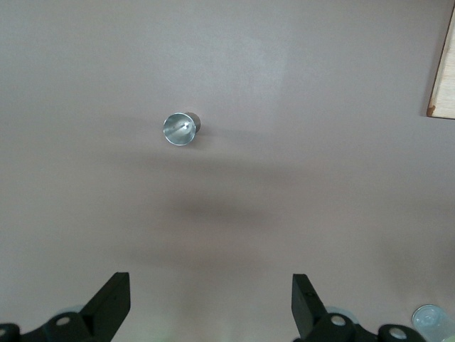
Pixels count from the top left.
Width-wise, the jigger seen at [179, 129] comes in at 4.8 cm.
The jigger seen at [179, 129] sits 40.9 cm from the camera.
